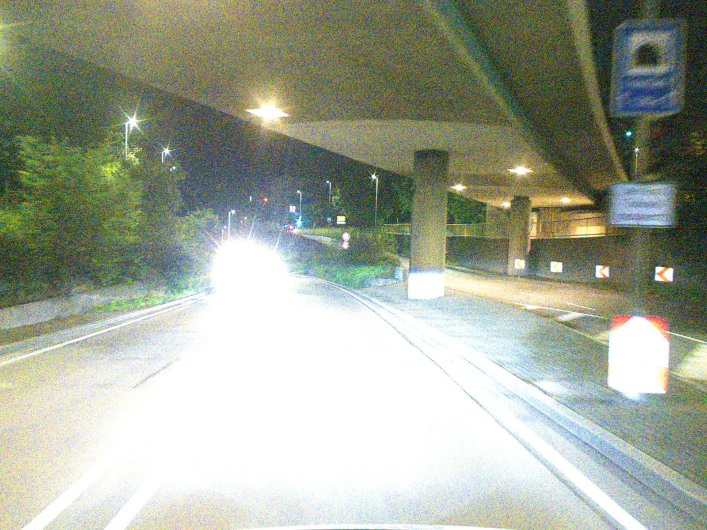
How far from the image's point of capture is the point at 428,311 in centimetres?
2085

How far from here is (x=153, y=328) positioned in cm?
1665

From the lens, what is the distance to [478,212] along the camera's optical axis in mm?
67730

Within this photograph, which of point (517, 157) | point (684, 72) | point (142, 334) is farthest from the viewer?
point (517, 157)

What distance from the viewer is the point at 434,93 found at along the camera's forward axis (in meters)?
16.8

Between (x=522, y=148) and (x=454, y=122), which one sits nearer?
(x=454, y=122)

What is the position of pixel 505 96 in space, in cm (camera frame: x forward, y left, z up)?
(1818, -387, 409)

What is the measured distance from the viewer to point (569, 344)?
12.2 meters

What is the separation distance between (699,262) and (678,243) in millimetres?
4578

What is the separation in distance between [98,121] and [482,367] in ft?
133

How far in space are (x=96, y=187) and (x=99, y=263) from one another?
9.64ft

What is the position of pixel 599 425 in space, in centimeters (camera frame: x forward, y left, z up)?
(629, -216, -135)

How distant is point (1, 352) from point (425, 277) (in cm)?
1721

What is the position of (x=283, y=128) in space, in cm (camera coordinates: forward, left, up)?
(2312, 226, 421)

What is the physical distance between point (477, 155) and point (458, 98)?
10081 millimetres

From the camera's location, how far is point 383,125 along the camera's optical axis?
70.5ft

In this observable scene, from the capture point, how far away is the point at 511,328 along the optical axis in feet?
49.9

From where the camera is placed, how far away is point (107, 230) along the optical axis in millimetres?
18656

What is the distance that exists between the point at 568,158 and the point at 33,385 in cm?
2797

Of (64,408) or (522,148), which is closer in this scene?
(64,408)

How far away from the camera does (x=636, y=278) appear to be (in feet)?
107

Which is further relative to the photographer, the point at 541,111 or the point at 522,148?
the point at 522,148

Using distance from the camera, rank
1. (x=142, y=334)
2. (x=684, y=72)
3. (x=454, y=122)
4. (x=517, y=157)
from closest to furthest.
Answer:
(x=684, y=72)
(x=142, y=334)
(x=454, y=122)
(x=517, y=157)
